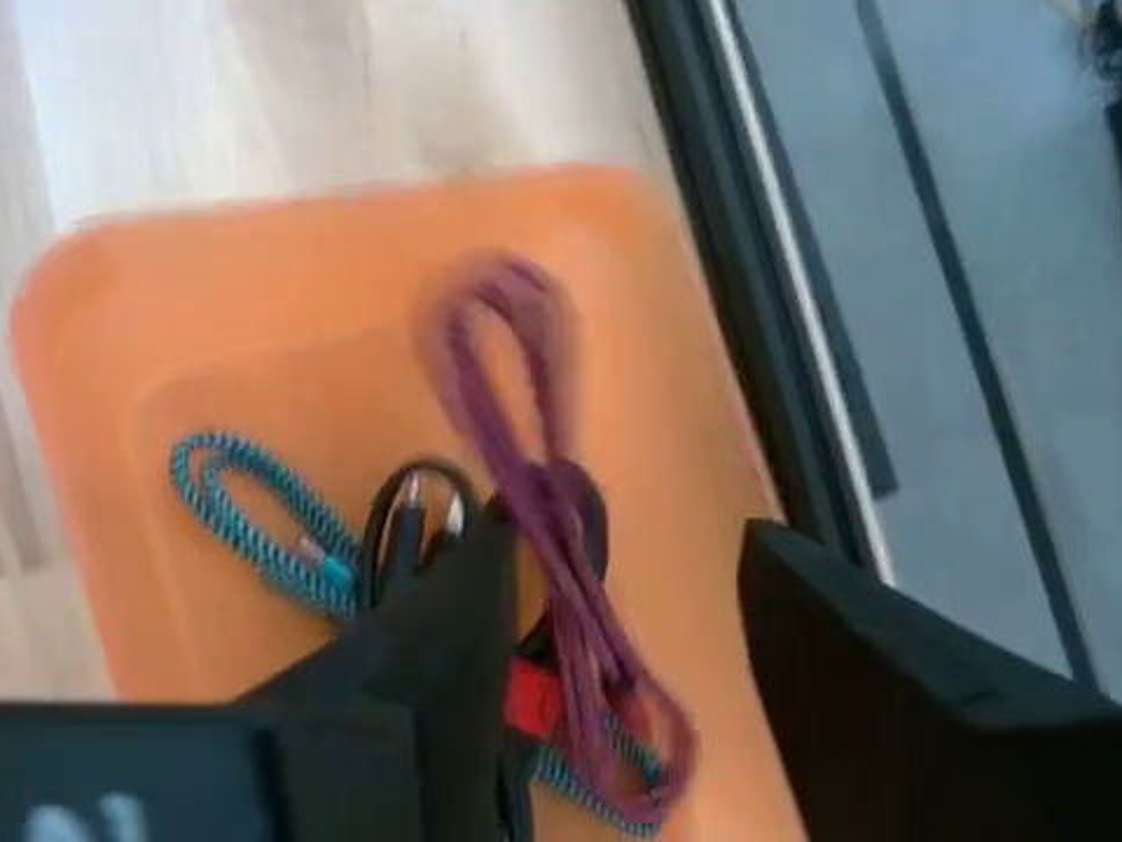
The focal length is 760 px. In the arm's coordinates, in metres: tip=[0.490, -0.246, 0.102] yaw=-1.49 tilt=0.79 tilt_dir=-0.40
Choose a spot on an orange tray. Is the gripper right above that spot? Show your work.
Orange tray: at (225, 316)
Spot straight below the gripper: (447, 599)
Error right in the image: about -0.058 m
Error up in the image: about 0.062 m
Image right, in the arm's axes = (cos(yaw), sin(yaw)) = (cos(-1.49), sin(-1.49)) = (0.081, -0.997)
Image up, in the arm's axes = (-sin(yaw), cos(yaw)) = (0.997, 0.081)
Move = error right * image right + error up * image up = -0.058 * (0.081, -0.997) + 0.062 * (0.997, 0.081) = (0.057, 0.063) m
Target = tip + move = (0.490, -0.246) + (0.057, 0.063) = (0.547, -0.183) m
Distance to move = sqrt(0.057^2 + 0.063^2) = 0.085 m
Lined up (within 0.02 m)? 0.085 >= 0.02, so no
